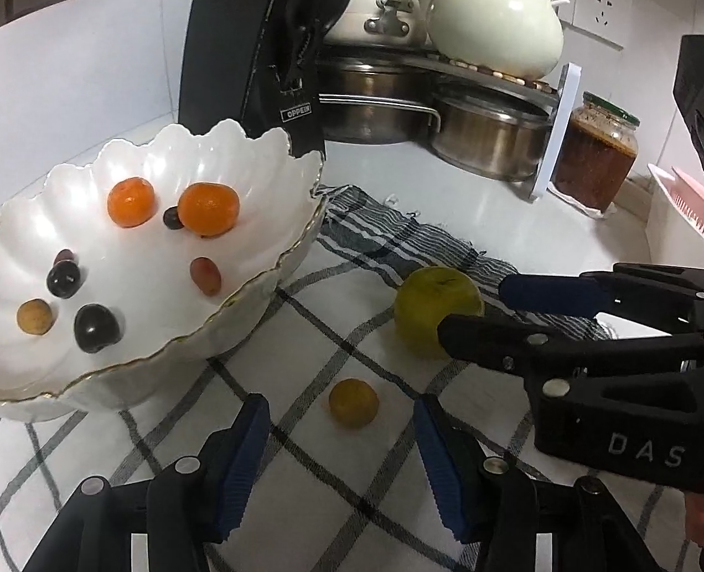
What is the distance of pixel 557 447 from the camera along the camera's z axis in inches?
2.57

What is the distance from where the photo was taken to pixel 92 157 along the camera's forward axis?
0.28 metres

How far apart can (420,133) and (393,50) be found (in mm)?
144

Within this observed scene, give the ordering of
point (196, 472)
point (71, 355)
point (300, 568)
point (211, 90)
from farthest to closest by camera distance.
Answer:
point (211, 90), point (71, 355), point (300, 568), point (196, 472)

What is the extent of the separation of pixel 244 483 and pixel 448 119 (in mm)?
405

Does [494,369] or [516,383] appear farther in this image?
[516,383]

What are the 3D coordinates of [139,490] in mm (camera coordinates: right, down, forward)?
(-55, 52, 63)

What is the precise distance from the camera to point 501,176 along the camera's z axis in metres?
0.38

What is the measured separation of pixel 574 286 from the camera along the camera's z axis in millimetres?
132

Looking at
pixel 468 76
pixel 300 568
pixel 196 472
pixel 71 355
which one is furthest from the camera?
pixel 468 76

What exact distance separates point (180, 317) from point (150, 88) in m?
0.32

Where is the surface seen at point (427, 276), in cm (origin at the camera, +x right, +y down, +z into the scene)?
(3.8, -0.5, 17.0)

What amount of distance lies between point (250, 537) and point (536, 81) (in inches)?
17.99

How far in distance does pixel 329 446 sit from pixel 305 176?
0.510 feet

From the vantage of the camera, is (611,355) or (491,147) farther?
(491,147)

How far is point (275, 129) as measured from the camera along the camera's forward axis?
239mm

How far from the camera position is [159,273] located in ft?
0.69

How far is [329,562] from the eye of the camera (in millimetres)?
103

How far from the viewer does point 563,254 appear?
278 millimetres

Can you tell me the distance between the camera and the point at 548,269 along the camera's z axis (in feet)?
0.84

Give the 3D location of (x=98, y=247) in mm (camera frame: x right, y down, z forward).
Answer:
(-211, -37, 226)

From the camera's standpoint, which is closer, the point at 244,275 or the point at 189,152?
the point at 244,275

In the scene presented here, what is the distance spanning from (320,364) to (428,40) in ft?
1.34
